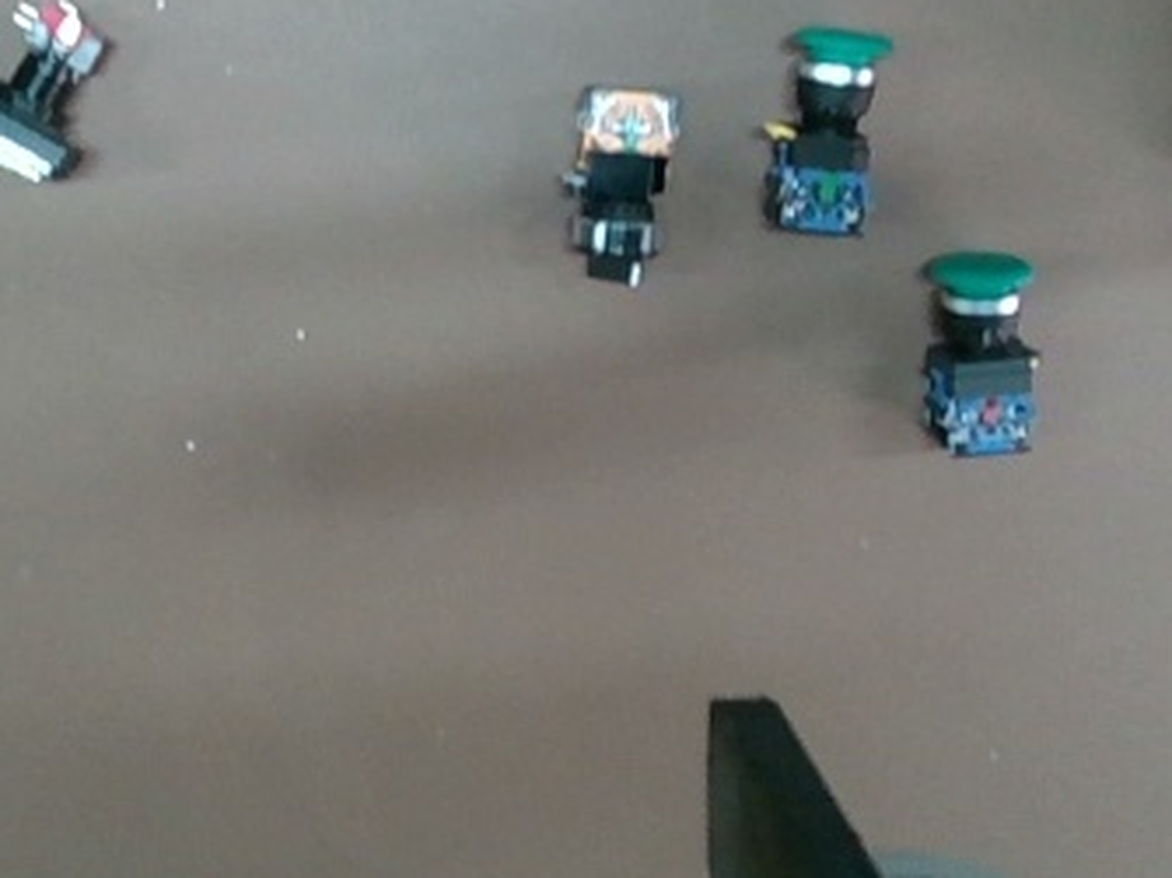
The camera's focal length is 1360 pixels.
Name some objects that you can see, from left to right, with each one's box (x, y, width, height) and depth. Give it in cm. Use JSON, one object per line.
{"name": "small toy robot", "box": [563, 87, 119, 200], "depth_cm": 52.1}
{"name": "small toy robot", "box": [763, 28, 129, 210], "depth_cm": 52.1}
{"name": "small toy robot", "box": [924, 252, 115, 203], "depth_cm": 53.4}

